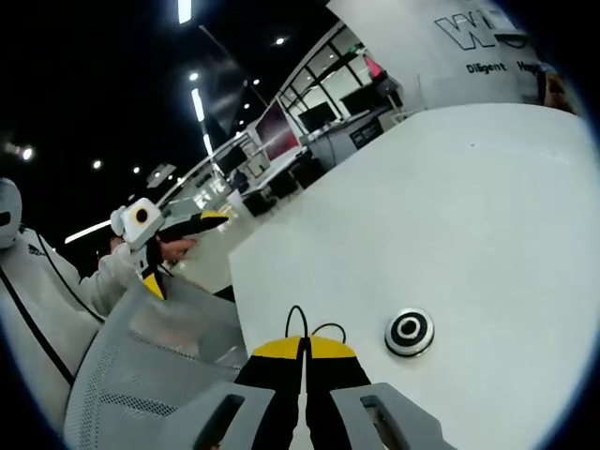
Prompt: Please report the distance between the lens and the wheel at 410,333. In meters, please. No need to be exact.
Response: approx. 0.13 meters

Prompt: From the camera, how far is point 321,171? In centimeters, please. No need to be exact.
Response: approx. 255 centimeters

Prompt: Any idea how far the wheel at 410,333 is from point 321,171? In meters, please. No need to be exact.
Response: approx. 2.62 meters

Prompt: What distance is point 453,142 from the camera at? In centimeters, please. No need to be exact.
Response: approx. 35 centimeters

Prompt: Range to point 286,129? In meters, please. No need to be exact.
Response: approx. 0.68 meters

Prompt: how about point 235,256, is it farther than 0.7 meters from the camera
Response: no

